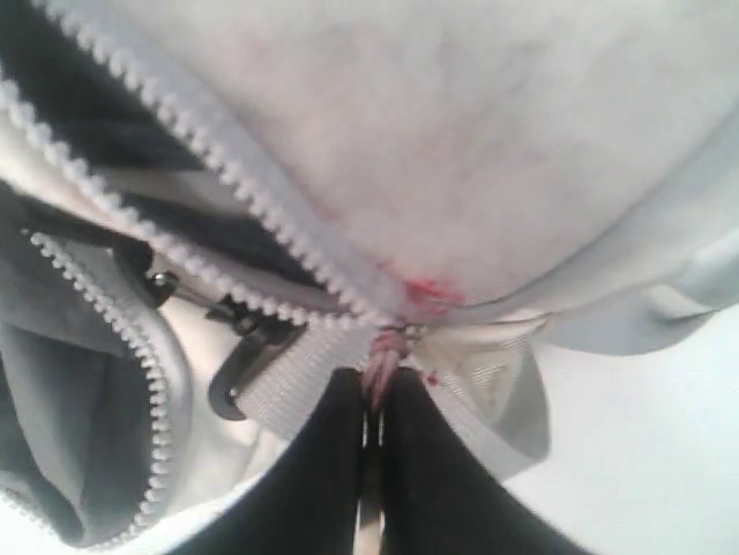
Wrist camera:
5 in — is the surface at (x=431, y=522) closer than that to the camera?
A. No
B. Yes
B
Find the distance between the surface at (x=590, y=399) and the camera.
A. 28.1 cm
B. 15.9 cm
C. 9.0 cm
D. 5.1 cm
A
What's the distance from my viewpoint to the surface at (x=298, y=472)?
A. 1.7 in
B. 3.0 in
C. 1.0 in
B
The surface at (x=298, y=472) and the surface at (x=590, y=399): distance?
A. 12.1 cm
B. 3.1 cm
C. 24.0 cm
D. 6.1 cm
C
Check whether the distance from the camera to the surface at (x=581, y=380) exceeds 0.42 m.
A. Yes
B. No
B
